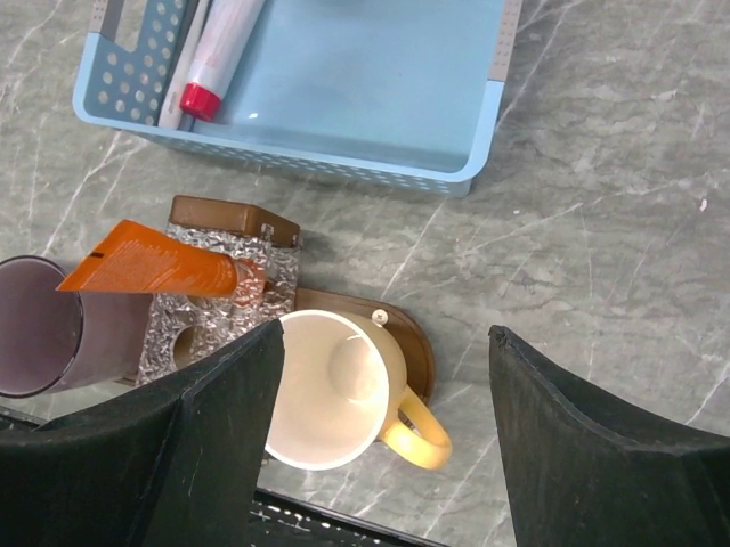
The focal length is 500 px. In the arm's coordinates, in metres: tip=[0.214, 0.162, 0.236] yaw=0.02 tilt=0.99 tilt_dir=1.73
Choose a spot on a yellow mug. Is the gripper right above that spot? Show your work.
Yellow mug: pixel (343, 390)
Spot straight below the gripper: (458, 326)
Offset right in the image ≈ -0.076 m
Offset up in the image ≈ -0.044 m
Image right, in the arm's axes = (cos(yaw), sin(yaw)) = (cos(0.02), sin(0.02)) = (1.000, 0.020)
Image up, in the arm's axes = (-sin(yaw), cos(yaw)) = (-0.020, 1.000)
Move = offset right · image right + offset up · image up = -0.076 · (1.000, 0.020) + (-0.044) · (-0.020, 1.000) = (-0.075, -0.046) m
Goal = tip + move = (0.214, 0.162) + (-0.075, -0.046) = (0.139, 0.116) m
Length of the move = √((-0.075)² + (-0.046)²) = 0.088 m
Lined up (within 0.02 m)? 0.088 ≥ 0.02, so no
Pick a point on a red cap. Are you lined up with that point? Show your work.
Red cap: pixel (199, 101)
Spot straight below the gripper: (458, 326)
Offset right in the image ≈ -0.200 m
Offset up in the image ≈ 0.177 m
Image right, in the arm's axes = (cos(yaw), sin(yaw)) = (cos(0.02), sin(0.02)) = (1.000, 0.020)
Image up, in the arm's axes = (-sin(yaw), cos(yaw)) = (-0.020, 1.000)
Move = offset right · image right + offset up · image up = -0.200 · (1.000, 0.020) + 0.177 · (-0.020, 1.000) = (-0.204, 0.173) m
Goal = tip + move = (0.214, 0.162) + (-0.204, 0.173) = (0.010, 0.335) m
Length of the move = √((-0.204)² + 0.173²) = 0.267 m
Lined up (within 0.02 m)? 0.267 ≥ 0.02, so no
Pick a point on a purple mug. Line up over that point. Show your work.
Purple mug: pixel (51, 341)
Spot straight below the gripper: (458, 326)
Offset right in the image ≈ -0.291 m
Offset up in the image ≈ -0.012 m
Image right, in the arm's axes = (cos(yaw), sin(yaw)) = (cos(0.02), sin(0.02)) = (1.000, 0.020)
Image up, in the arm's axes = (-sin(yaw), cos(yaw)) = (-0.020, 1.000)
Move = offset right · image right + offset up · image up = -0.291 · (1.000, 0.020) + (-0.012) · (-0.020, 1.000) = (-0.291, -0.018) m
Goal = tip + move = (0.214, 0.162) + (-0.291, -0.018) = (-0.077, 0.144) m
Length of the move = √((-0.291)² + (-0.018)²) = 0.292 m
Lined up already (within 0.02 m)? 0.292 ≥ 0.02, so no
